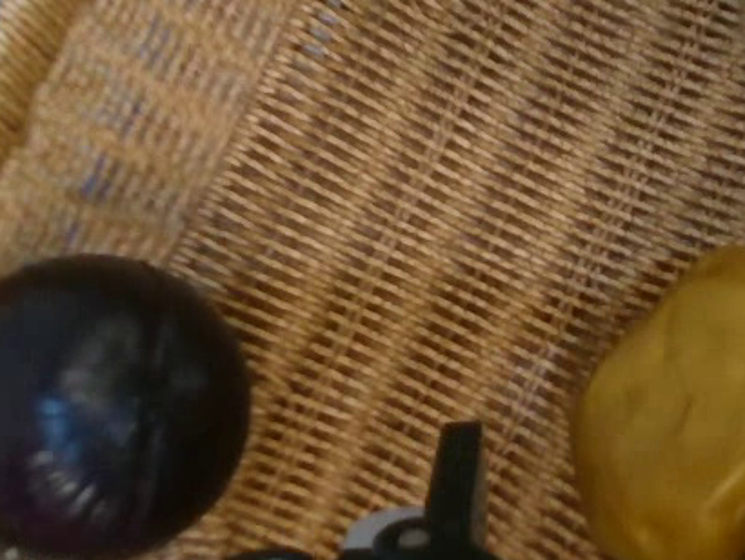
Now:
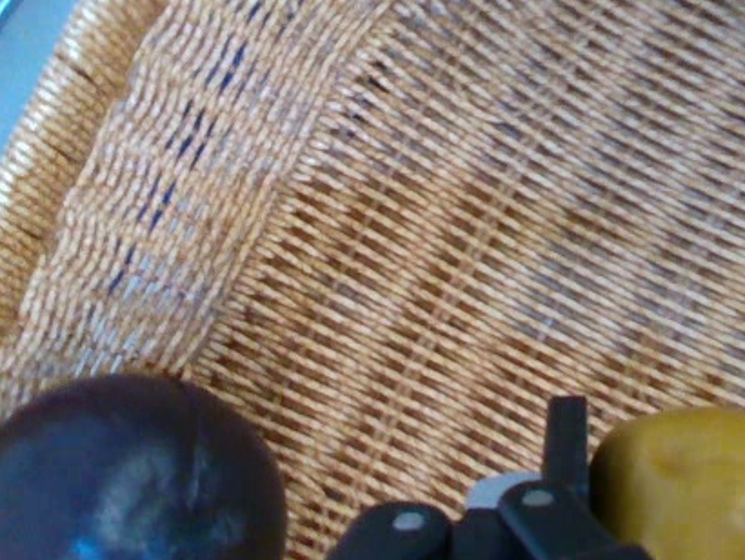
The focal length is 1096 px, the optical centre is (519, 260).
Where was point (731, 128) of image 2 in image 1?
[670, 29]
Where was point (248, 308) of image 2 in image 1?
[216, 214]
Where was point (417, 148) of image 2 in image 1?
[375, 59]
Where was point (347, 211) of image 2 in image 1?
[311, 121]
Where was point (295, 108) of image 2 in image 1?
[259, 25]
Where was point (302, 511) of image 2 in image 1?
[269, 406]
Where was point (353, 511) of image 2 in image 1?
[319, 403]
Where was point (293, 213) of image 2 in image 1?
[258, 123]
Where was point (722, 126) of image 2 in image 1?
[661, 28]
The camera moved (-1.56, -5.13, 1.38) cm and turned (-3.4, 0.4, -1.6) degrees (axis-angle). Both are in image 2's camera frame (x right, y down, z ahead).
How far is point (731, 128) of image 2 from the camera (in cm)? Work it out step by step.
Match in image 1: (670, 29)
Lens distortion: small
Without the rotation = (670, 29) rotated by (3.4, -0.4, 1.6) degrees = (672, -35)
Parallax in y = -35 - 128 = -163 px
Pixels from centre = -35 - 260 = -295 px
Depth = (focal length · move down - pixels from centre · move ahead) / parallax = (1096 · (-5.13) - (-295) · 1.38) / (-163) = (-5622.48 - (-407.1)) / (-163) = -5215.38 / (-163) = 32.0 cm
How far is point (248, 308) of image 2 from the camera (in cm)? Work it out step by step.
Match in image 1: (216, 214)
Lens distortion: small
Without the rotation = (216, 214) rotated by (3.4, -0.4, 1.6) degrees = (209, 140)
Parallax in y = 140 - 308 = -168 px
Pixels from centre = 140 - 260 = -120 px
Depth = (focal length · move down - pixels from centre · move ahead) / parallax = (1096 · (-5.13) - (-120) · 1.38) / (-168) = (-5622.48 - (-165.6)) / (-168) = -5456.88 / (-168) = 32.5 cm
